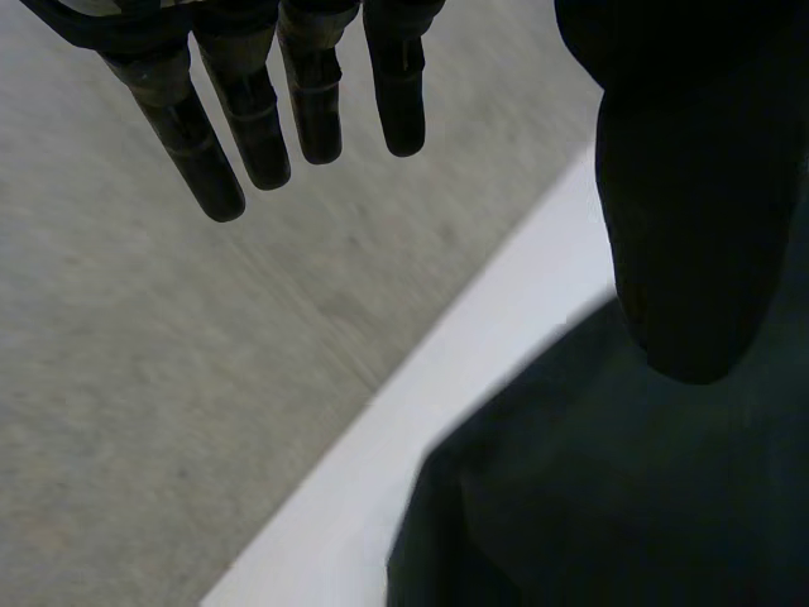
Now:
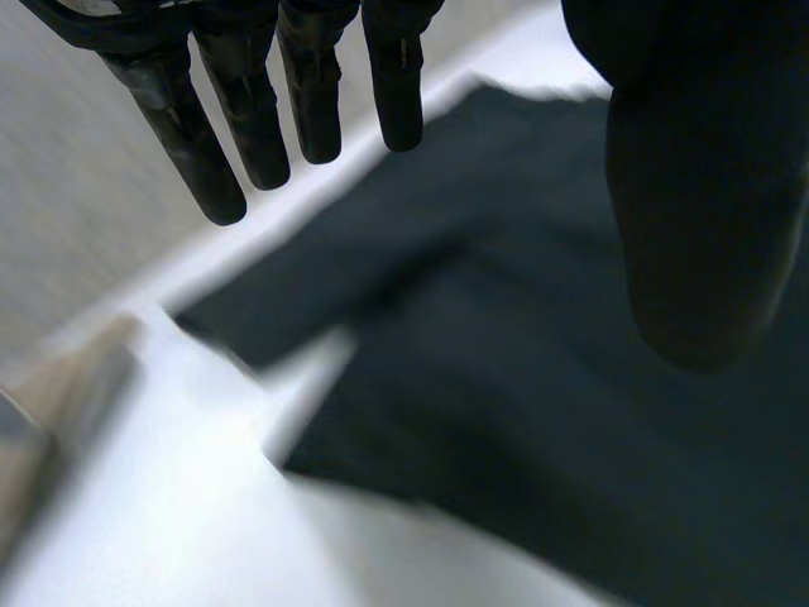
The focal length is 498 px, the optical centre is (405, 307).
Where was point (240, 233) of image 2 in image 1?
[375, 443]
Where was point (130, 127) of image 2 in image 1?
[220, 341]
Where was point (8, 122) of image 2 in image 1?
[81, 371]
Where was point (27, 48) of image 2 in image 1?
[102, 282]
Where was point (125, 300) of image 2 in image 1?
[237, 575]
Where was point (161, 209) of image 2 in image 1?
[266, 434]
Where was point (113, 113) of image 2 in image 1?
[199, 330]
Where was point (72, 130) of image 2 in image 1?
[154, 363]
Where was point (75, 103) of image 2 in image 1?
[156, 329]
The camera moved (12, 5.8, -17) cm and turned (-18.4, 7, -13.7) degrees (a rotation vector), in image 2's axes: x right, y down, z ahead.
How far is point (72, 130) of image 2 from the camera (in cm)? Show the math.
Same point in image 1: (154, 363)
Lens distortion: small
With the camera's turn undone = (154, 363) rotated by (18.4, -7, 13.7) degrees = (74, 124)
Parallax in y = 124 - 130 = -6 px, too small to triangulate
Depth ≈ 60.3 cm
